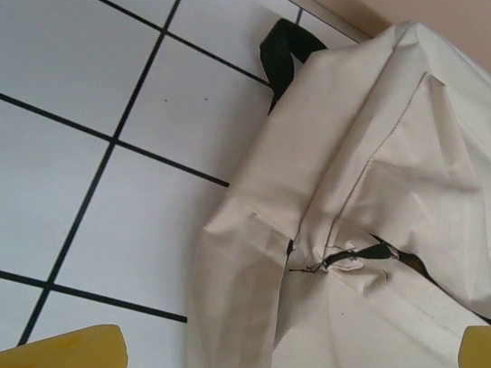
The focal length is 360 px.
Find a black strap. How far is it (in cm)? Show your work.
Position in the image: (287, 39)
Edge pixels: (261, 44), (293, 73)
Size in pixels = √((293 - 261)² + (73 - 44)²) = 43 px
Physical size ≈ 3.4 cm
Distance = focal length × physical size / size in pixels = 360 × 3.4 / 43 = 28.5 cm
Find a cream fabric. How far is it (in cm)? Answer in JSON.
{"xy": [392, 140], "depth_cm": 26.4}
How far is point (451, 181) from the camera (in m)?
0.268
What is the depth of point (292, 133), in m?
0.253
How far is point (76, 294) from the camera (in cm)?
21.3
